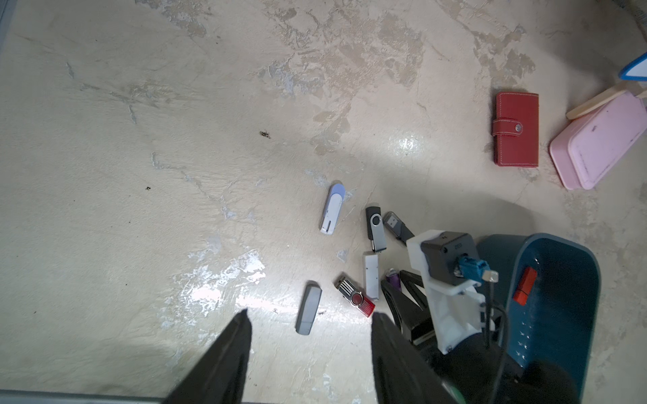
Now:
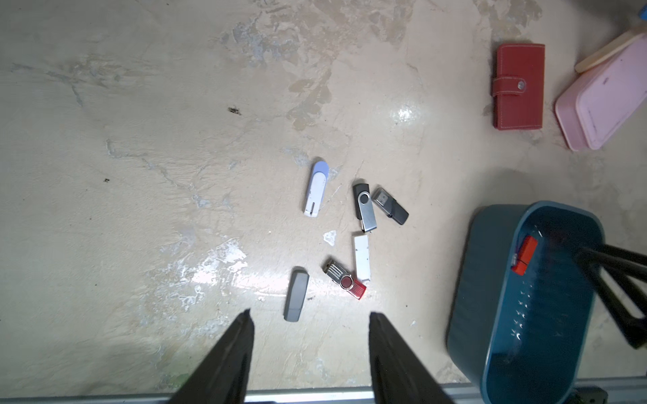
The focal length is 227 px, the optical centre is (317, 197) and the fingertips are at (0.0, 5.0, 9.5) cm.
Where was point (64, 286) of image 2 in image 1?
[98, 284]
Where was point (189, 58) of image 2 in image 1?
[230, 88]
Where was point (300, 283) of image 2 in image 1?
[313, 297]
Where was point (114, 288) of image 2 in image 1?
[142, 288]
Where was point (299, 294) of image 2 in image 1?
[311, 307]
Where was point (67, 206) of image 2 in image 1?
[110, 210]
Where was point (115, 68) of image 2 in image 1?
[167, 92]
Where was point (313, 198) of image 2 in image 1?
[329, 217]
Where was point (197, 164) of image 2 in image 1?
[229, 179]
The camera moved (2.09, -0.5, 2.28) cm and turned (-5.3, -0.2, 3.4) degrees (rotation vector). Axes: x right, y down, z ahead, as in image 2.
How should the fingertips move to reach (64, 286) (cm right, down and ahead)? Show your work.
Match in image 1: (98, 284)
Lens distortion: small
Without the rotation = (98, 284) rotated by (5.3, 0.2, -3.4) degrees = (111, 273)
Disparity in x = 111 - 64 = 47 px
Pixels from centre = 111 - 317 = -206 px
Depth = (focal length * move right - pixels from centre * move ahead) / disparity = (227 * 2.09 - (-206) * 2.28) / 47 = (474.43 - (-469.68)) / 47 = 944.11 / 47 = 20.1 cm
Right of the camera ~ -22.4 cm
Down from the camera ~ 7.5 cm
Offset = (right, down, depth) - fingertips = (-22.4, 7.5, 20.1) - (0.0, 5.0, 9.5) = (-22.4, 2.5, 10.6) cm
Between the fingers? no
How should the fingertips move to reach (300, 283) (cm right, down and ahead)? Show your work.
Match in image 1: (313, 297)
Lens distortion: small
Without the rotation = (313, 297) rotated by (5.3, 0.2, -3.4) degrees = (319, 273)
Disparity in x = 319 - 300 = 19 px
Pixels from centre = 319 - 317 = 2 px
Depth = (focal length * move right - pixels from centre * move ahead) / disparity = (227 * 2.09 - 2 * 2.28) / 19 = (474.43 - 4.56) / 19 = 469.87 / 19 = 24.7 cm
Right of the camera ~ -1.9 cm
Down from the camera ~ 8.9 cm
Offset = (right, down, depth) - fingertips = (-1.9, 8.9, 24.7) - (0.0, 5.0, 9.5) = (-1.9, 3.9, 15.2) cm
Between the fingers? no
